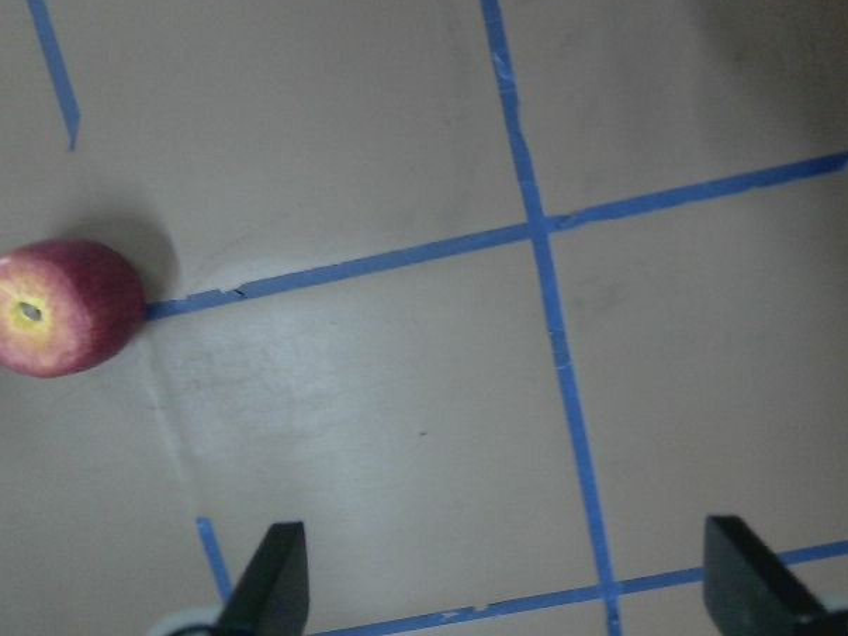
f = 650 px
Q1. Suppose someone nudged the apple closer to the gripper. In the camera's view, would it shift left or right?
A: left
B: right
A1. B

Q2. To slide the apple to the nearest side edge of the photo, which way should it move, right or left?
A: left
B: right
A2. A

